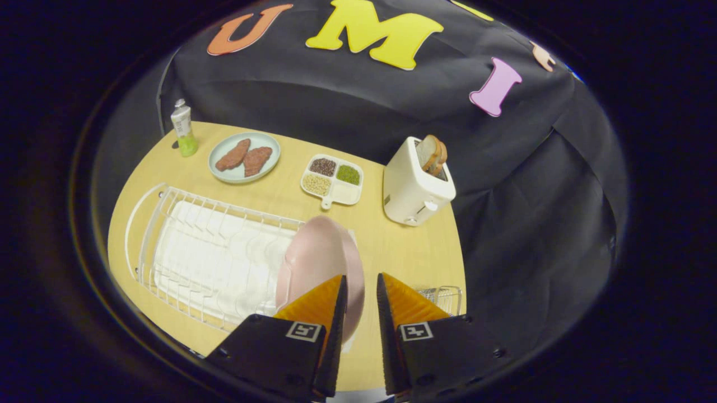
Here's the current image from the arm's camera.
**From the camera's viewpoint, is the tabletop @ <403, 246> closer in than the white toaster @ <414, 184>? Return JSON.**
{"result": false}

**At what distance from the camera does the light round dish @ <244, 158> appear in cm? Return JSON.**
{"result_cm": 41.9}

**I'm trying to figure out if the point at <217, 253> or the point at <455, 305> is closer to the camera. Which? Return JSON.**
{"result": "point at <217, 253>"}

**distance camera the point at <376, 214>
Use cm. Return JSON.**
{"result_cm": 49.7}

